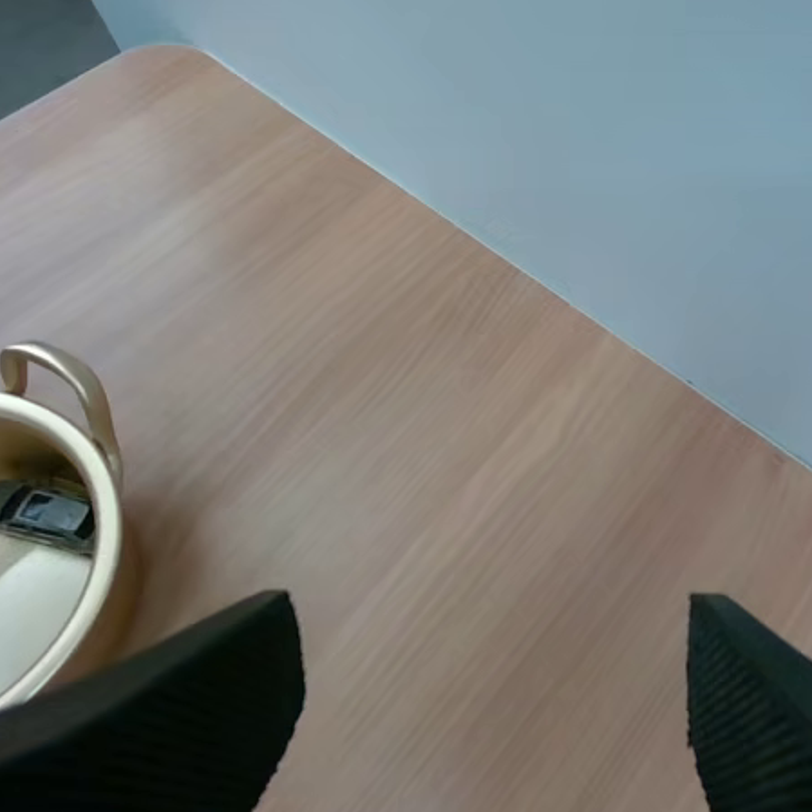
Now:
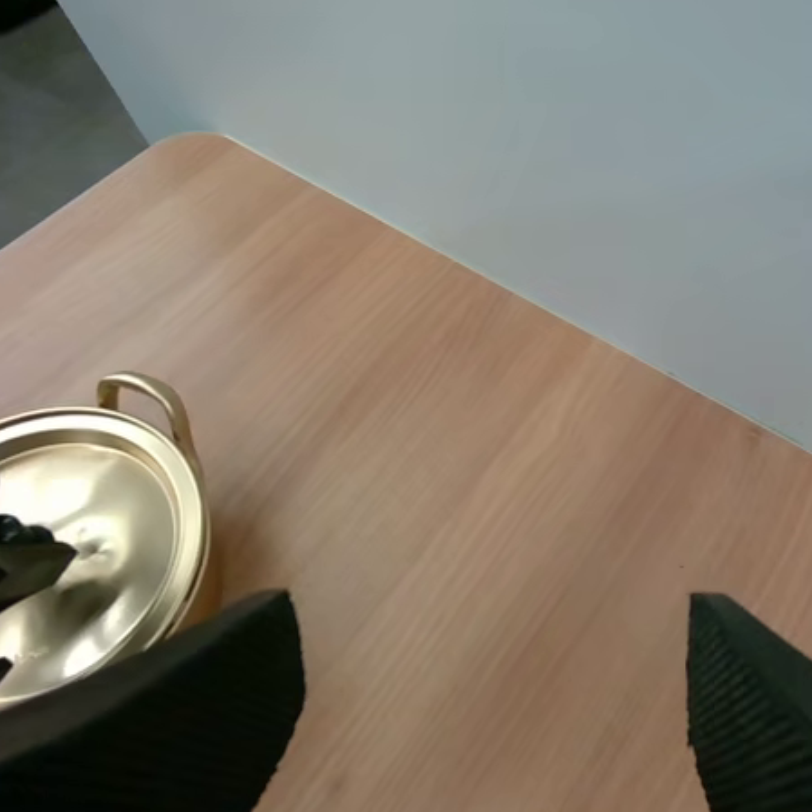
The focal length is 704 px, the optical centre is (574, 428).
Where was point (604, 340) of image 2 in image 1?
[618, 336]
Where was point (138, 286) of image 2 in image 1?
[87, 222]
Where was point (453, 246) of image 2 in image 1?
[455, 210]
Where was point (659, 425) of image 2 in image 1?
[671, 441]
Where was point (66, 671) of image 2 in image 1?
out of view
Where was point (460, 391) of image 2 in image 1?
[449, 380]
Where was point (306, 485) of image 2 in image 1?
[263, 477]
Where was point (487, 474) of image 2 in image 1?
[472, 481]
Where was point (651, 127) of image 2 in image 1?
[712, 99]
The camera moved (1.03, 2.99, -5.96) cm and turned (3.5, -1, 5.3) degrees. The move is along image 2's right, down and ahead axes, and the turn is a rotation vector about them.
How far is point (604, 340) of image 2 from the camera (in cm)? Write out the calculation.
In image 1: (618, 336)
Lens distortion: small
With the camera's turn undone = (618, 336) rotated by (-3.5, 1, -5.3) degrees = (623, 375)
Disparity in y = 375 − 340 = 35 px
Pixels from centre = 375 − 428 = -53 px
Depth = (focal length × move down − pixels from centre × move ahead) ÷ disparity = (704 × 2.99 − (-53) × (-5.96)) ÷ 35 = (2104.96 − 315.88) ÷ 35 = 1789.08 ÷ 35 = 51.1 cm
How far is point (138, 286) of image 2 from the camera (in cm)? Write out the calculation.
In image 1: (87, 222)
Lens distortion: small
With the camera's turn undone = (87, 222) rotated by (-3.5, 1, -5.3) degrees = (97, 314)
Disparity in x = 97 − 138 = -41 px
Pixels from centre = 97 − 574 = -477 px
Depth = (focal length × move right − pixels from centre × move ahead) ÷ disparity = (704 × 1.03 − (-477) × (-5.96)) ÷ (-41) = (725.12 − 2842.92) ÷ (-41) = -2117.8 ÷ (-41) = 51.7 cm
